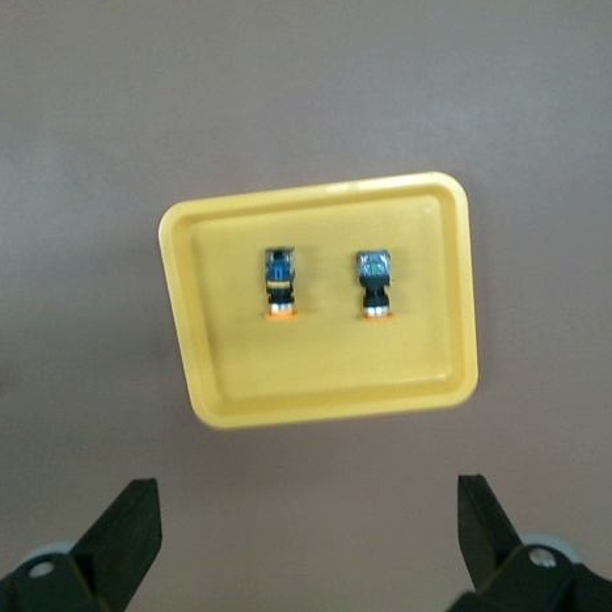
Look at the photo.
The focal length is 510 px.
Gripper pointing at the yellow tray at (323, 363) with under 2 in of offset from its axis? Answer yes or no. No
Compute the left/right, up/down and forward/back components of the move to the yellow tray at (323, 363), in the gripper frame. Left 0.3 in; down 2.7 in; forward 17.2 in
